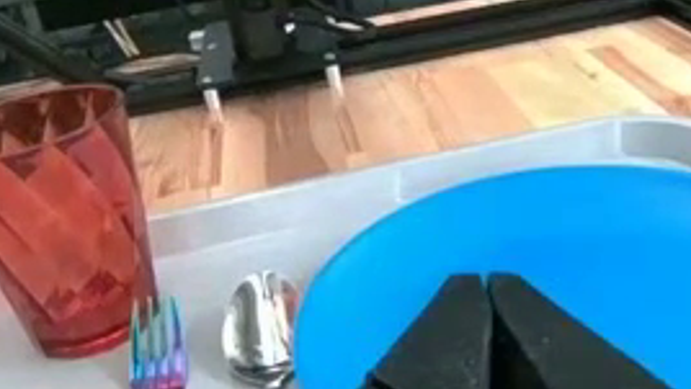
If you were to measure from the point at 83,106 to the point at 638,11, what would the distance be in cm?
52.7

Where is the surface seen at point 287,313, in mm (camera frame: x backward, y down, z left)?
(-394, 55, 26)

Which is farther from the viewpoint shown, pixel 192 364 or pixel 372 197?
pixel 372 197

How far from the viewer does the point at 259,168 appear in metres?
0.59

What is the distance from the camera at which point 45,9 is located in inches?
41.13

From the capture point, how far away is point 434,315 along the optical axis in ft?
0.30

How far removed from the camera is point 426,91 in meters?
0.67

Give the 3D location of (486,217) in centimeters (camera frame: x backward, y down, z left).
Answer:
(-44.0, 1.2, -7.5)

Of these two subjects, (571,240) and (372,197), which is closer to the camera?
(571,240)

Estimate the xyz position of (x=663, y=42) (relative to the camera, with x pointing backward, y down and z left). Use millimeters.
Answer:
(-679, -128, -268)

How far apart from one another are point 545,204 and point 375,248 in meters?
0.10

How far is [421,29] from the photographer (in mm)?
775

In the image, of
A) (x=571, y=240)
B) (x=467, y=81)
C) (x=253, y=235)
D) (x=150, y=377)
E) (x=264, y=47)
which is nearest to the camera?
(x=150, y=377)

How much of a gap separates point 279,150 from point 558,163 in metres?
0.21

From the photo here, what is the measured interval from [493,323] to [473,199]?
36.3cm

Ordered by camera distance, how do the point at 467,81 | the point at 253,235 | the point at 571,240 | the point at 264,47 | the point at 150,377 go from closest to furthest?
1. the point at 150,377
2. the point at 571,240
3. the point at 253,235
4. the point at 467,81
5. the point at 264,47

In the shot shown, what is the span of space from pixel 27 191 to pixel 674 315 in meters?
0.28

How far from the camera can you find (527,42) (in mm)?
733

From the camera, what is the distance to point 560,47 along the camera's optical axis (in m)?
0.71

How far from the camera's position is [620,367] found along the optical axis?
0.08 meters

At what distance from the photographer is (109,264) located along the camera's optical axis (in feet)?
1.30

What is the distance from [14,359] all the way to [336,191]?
18.9 cm

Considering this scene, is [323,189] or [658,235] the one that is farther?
[323,189]
